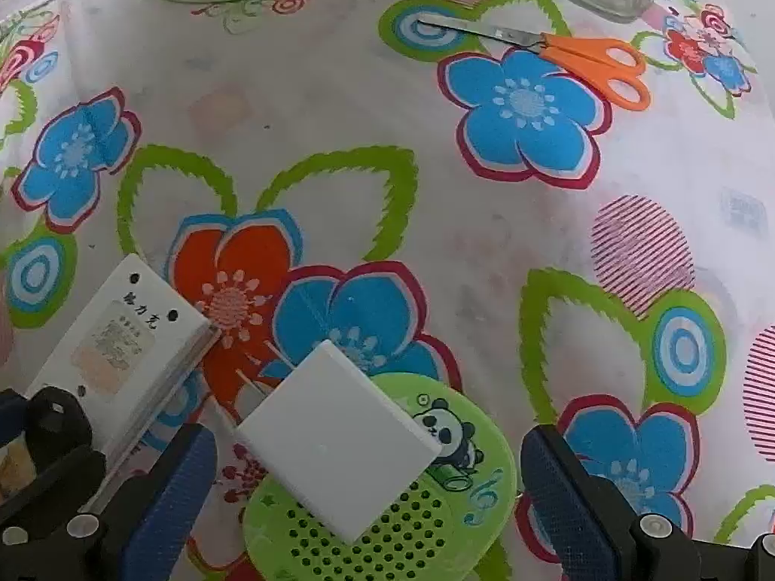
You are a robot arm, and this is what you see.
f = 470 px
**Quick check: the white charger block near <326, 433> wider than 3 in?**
Nope.

